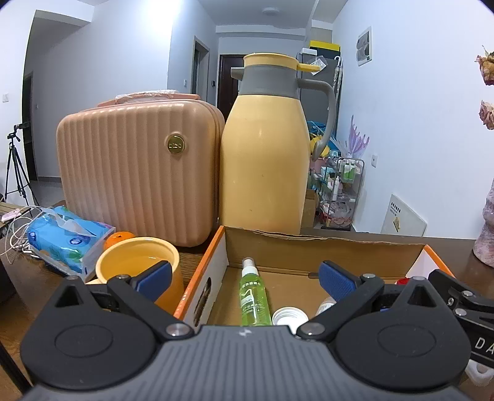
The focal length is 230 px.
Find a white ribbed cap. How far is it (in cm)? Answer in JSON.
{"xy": [247, 263], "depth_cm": 31.5}
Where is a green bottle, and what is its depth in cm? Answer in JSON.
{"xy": [254, 307], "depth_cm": 23.2}
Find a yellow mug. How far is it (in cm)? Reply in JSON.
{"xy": [134, 255], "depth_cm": 25.5}
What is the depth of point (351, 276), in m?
0.10
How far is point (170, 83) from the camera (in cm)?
226.6
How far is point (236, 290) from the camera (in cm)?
29.5
